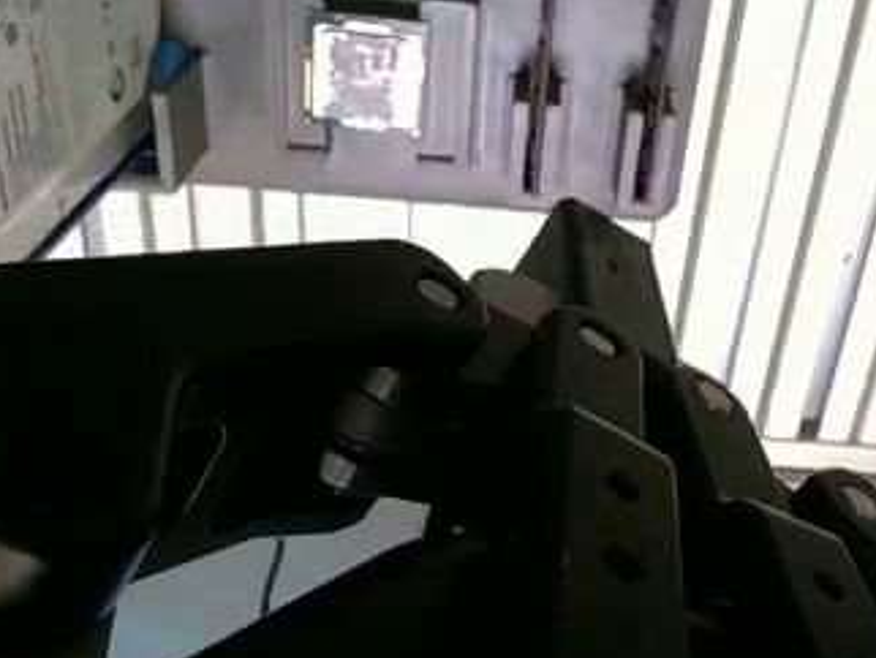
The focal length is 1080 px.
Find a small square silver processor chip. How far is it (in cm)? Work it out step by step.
Location: (368, 58)
Edges: (310, 69), (424, 78)
Size in the image = √((424 - 310)² + (78 - 69)²) = 114 px
Actual size ≈ 3.6 cm
Depth = focal length · actual size / size in the image = 1080 · 3.6 / 114 = 34.1 cm
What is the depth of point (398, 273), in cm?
11.2
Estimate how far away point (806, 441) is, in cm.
43.6
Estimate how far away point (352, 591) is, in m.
0.080
